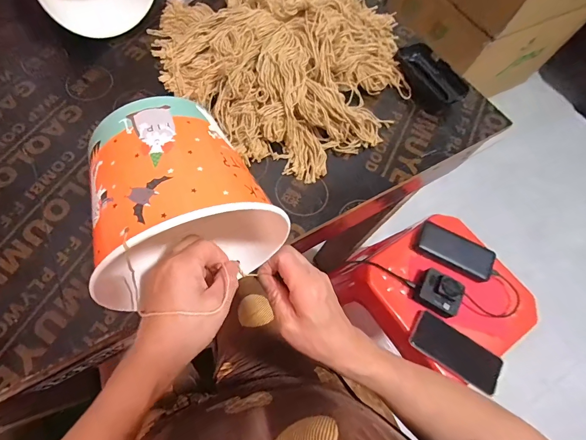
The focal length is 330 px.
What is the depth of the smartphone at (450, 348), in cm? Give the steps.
Edge pixels: (414, 326), (497, 379)
Actual size across the view ~ 19.1 cm
Size in the image = sqrt((497 - 414)**2 + (379 - 326)**2) = 98 px
Depth = focal length * actual size / size in the image = 330 * 19.1 / 98 = 64.3 cm
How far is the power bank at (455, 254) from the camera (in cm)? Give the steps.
Edge pixels: (418, 232), (493, 270)
Actual size across the view ~ 18.1 cm
Size in the image = sqrt((493 - 418)**2 + (270 - 232)**2) = 84 px
Depth = focal length * actual size / size in the image = 330 * 18.1 / 84 = 71.1 cm
